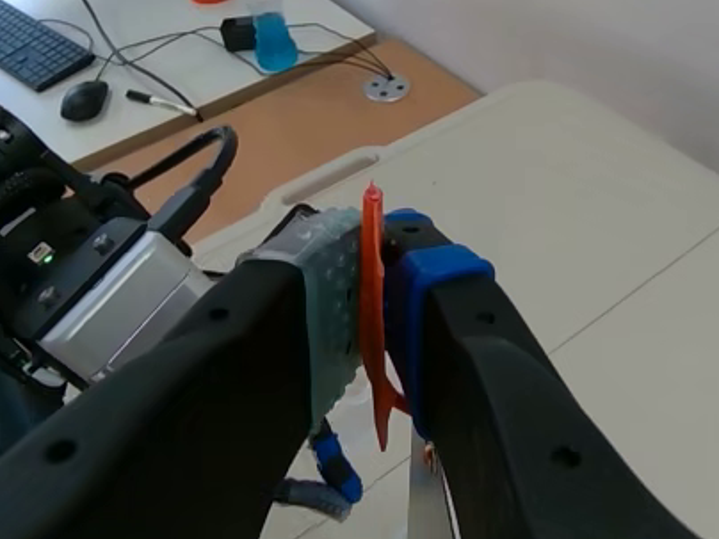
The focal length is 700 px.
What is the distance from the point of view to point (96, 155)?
1072mm

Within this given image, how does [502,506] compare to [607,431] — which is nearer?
[502,506]

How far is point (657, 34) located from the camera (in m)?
0.725

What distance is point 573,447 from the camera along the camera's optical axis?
6.7 cm

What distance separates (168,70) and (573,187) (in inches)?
32.43

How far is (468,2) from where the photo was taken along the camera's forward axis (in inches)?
38.71

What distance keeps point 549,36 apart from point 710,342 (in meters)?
0.532

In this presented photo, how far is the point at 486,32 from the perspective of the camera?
0.985m

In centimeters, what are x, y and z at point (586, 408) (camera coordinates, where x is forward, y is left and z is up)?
(46.8, -15.5, -9.5)

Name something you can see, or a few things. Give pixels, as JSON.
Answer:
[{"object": "thin orange handle", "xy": [372, 333]}]

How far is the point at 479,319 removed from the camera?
0.094m

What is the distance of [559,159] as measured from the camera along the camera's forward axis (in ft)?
2.080

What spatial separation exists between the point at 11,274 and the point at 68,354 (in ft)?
0.262

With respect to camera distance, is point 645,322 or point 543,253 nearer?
point 645,322

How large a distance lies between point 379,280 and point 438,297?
2.2cm

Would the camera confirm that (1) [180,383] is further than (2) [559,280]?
No

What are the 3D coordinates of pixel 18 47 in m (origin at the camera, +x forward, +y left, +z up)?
(1.282, 0.605, 0.398)

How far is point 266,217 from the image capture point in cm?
62.8
